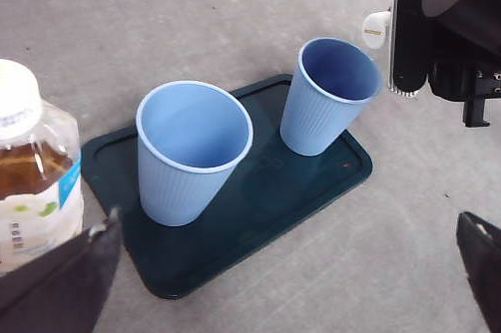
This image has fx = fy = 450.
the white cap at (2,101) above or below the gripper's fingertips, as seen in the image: above
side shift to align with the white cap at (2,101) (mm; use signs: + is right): -115
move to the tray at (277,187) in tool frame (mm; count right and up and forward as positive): -14, -151, 293
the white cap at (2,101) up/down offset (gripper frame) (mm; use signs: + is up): 15
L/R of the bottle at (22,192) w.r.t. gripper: left
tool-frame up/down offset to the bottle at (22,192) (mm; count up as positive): -30
